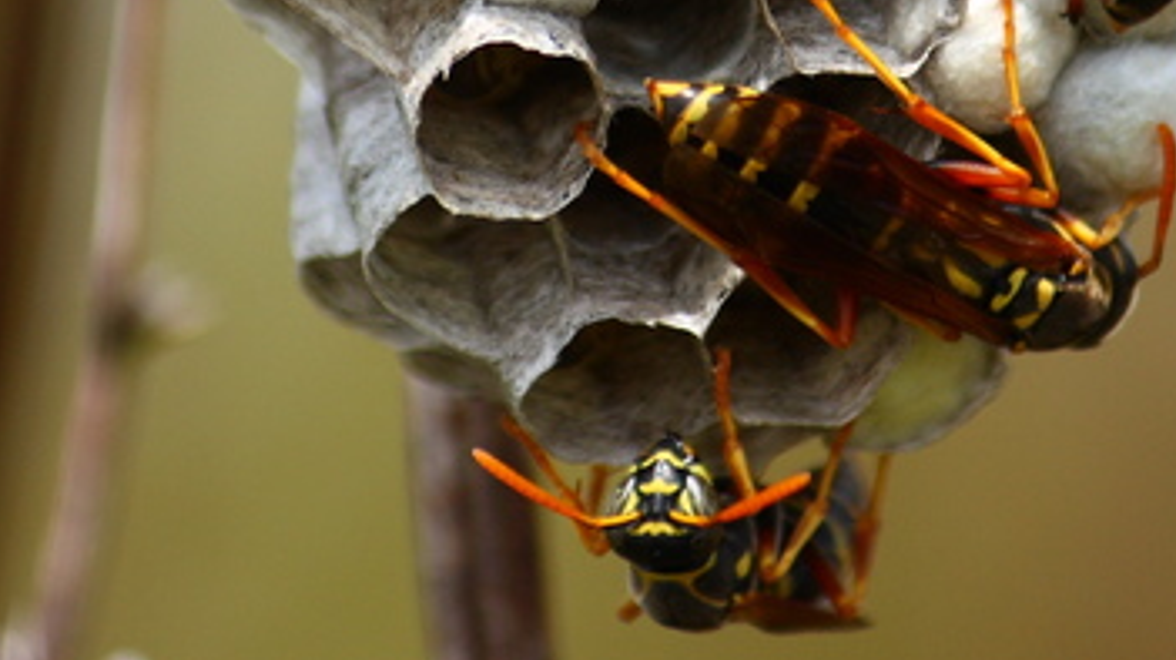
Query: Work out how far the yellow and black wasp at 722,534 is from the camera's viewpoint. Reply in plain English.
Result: Depth: 100 millimetres.
